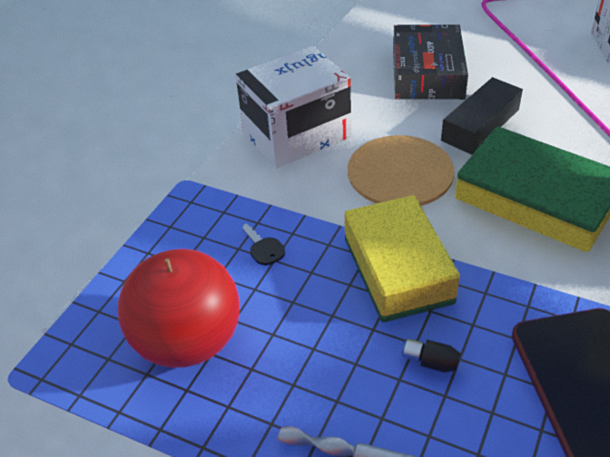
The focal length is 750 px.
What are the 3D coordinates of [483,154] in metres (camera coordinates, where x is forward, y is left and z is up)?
(0.593, -0.143, 0.059)

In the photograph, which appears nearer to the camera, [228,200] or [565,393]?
[565,393]

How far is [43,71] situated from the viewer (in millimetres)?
1938

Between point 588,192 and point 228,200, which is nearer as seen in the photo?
point 588,192

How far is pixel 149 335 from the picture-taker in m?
0.451

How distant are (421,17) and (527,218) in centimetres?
32.9

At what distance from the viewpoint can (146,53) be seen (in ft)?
6.481

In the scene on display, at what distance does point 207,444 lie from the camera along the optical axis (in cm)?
45.3

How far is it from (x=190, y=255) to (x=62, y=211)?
1.167 m

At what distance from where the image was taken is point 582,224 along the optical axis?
53.4cm

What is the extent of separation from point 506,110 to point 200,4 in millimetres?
1666

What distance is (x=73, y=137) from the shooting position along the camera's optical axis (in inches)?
68.30

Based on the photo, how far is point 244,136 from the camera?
66.9 cm

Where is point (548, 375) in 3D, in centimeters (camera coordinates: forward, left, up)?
(46.5, -15.4, -9.3)

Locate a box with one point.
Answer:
(295, 105)

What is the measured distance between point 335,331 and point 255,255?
9.1cm

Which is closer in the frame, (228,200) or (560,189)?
(560,189)

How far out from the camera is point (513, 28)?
2.555ft

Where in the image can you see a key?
(264,247)
